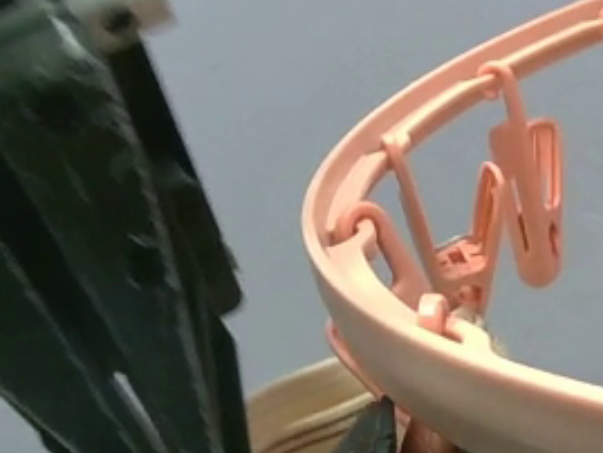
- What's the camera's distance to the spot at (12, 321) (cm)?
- 17.2 cm
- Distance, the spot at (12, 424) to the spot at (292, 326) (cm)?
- 24.9 cm
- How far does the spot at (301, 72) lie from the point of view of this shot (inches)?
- 23.4 in
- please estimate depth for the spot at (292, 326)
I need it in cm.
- 67.2 cm
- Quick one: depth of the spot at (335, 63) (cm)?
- 58.9 cm
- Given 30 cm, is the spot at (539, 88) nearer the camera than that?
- no
